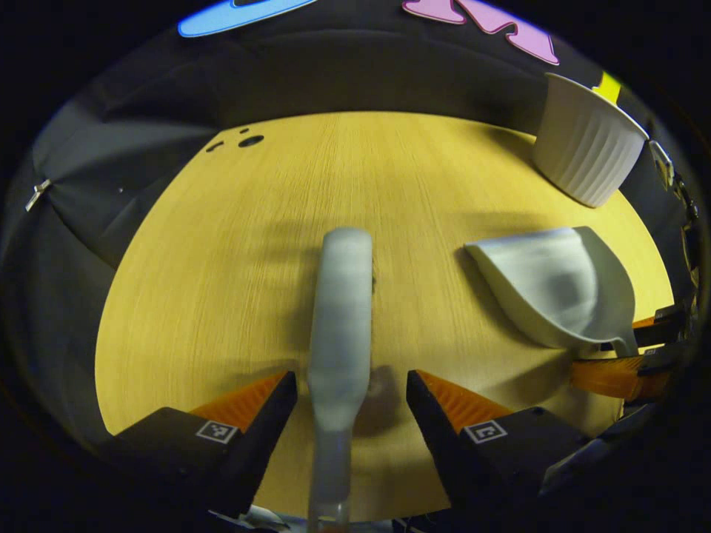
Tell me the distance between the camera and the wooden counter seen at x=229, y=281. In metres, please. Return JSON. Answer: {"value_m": 0.213}
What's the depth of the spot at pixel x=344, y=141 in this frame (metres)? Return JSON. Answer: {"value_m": 0.368}
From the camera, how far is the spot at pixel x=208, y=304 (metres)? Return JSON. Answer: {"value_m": 0.198}
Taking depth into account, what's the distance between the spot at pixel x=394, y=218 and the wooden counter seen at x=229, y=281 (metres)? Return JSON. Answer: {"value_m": 0.191}
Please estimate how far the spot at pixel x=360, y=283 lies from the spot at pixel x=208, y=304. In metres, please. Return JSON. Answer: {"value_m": 0.157}
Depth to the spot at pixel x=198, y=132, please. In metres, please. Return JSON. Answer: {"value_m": 0.439}
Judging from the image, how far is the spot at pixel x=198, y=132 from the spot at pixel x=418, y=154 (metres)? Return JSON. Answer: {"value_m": 0.580}
